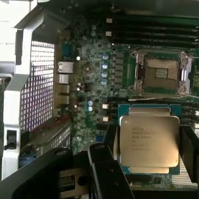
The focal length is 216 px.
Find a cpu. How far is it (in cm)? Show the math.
Location: (149, 141)
Edge pixels: (147, 173), (148, 104)
Span in pixels = sqrt((148 - 147)^2 + (173 - 104)^2) = 69 px
Real span: about 4.3 cm
Distance from the camera = focal length * real span / span in pixels = 216 * 4.3 / 69 = 13.5 cm
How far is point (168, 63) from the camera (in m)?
0.352
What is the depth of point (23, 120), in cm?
22.2
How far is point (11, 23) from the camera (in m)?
0.213
